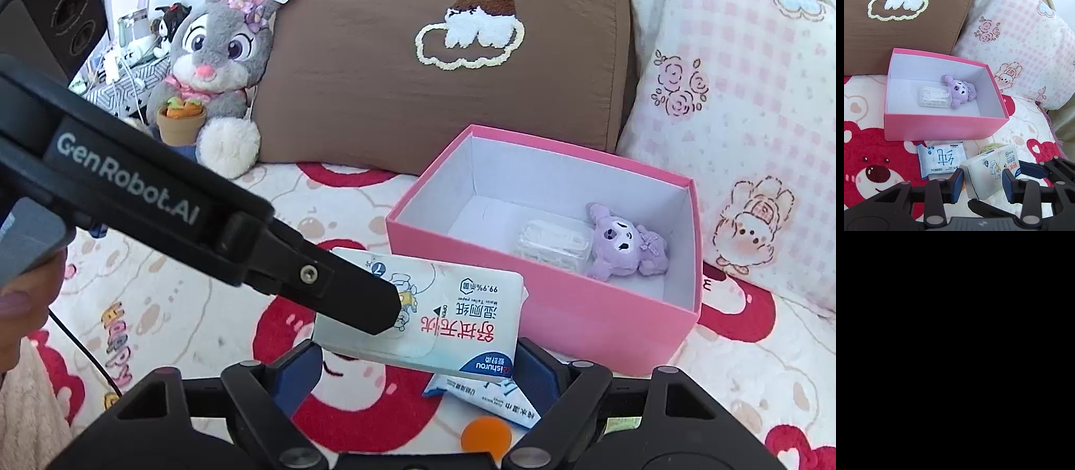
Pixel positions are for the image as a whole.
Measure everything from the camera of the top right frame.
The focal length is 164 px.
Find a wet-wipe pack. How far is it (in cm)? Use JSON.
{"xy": [989, 174], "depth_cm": 15.7}
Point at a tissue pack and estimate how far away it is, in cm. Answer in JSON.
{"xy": [941, 159], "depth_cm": 36.3}
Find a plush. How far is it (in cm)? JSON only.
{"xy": [959, 90], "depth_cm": 46.8}
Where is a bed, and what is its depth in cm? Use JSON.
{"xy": [848, 130], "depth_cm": 28.6}
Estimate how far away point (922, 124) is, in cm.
31.1
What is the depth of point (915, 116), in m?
0.278
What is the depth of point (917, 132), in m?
0.337
